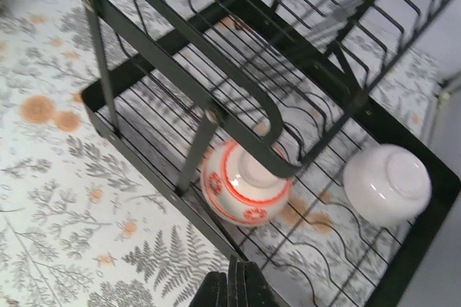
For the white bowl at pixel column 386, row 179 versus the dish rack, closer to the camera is the white bowl.
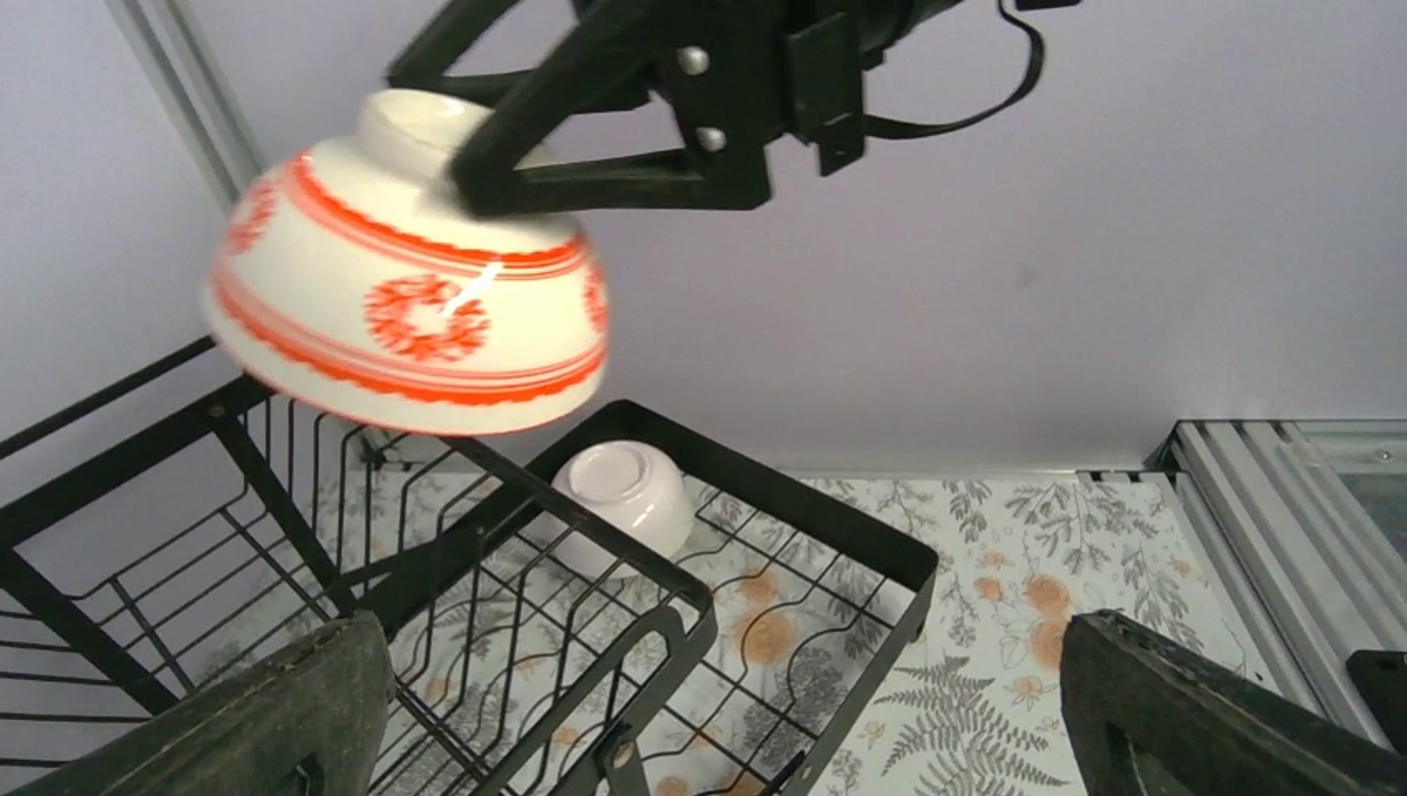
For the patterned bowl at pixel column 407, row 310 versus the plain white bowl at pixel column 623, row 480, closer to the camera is the patterned bowl.
